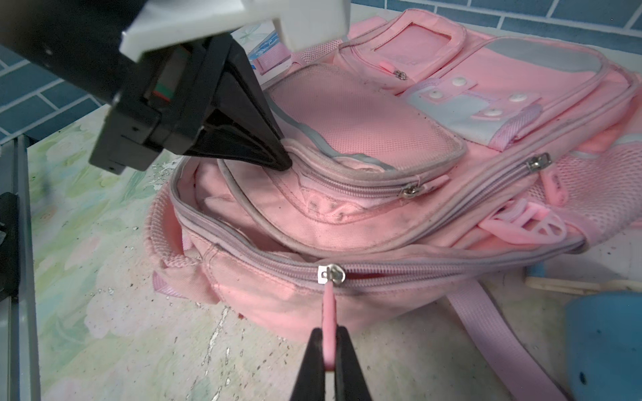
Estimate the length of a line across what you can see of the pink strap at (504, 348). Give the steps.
True size ≈ 2.6 cm
Edge pixels: (487, 362), (517, 339)
Size in pixels = √((517 - 487)² + (362 - 339)²) = 38 px
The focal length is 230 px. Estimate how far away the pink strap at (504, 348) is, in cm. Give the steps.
Depth = focal length × true size / size in pixels = 230 × 2.6 / 38 = 15.7 cm
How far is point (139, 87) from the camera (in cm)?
8.9
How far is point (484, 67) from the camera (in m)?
0.254
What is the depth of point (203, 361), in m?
0.188
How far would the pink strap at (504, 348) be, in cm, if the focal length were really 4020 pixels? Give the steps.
Depth = focal length × true size / size in pixels = 4020 × 2.6 / 38 = 275.1 cm
